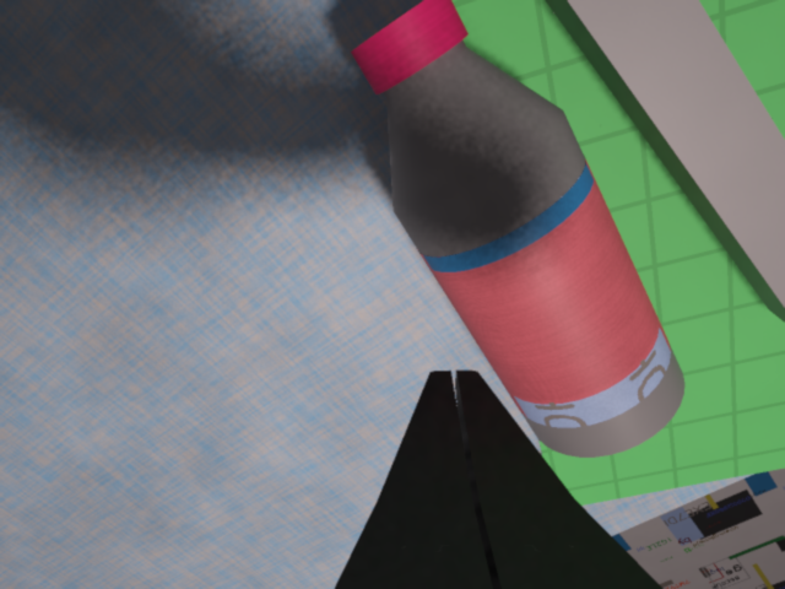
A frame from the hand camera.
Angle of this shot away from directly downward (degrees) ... 27
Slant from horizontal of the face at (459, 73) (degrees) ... 42
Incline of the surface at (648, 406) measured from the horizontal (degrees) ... 23
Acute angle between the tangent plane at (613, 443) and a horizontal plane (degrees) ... 7
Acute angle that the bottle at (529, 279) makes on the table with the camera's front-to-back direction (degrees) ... 35
